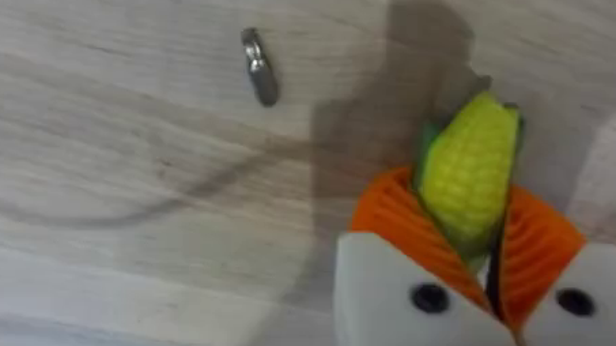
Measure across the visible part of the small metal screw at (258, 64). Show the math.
True size ≈ 2.8 cm
Edges: (245, 28), (273, 105)
Size in pixels = √((273 − 245)² + (105 − 28)²) = 82 px
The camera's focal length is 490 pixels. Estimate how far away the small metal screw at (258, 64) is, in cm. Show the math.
Depth = focal length × true size ÷ size in pixels = 490 × 2.8 ÷ 82 = 16.7 cm
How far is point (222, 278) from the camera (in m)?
0.222
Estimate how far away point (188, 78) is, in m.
0.173
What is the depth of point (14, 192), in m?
0.194
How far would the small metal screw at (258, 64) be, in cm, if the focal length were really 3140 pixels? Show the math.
Depth = focal length × true size ÷ size in pixels = 3140 × 2.8 ÷ 82 = 107.2 cm
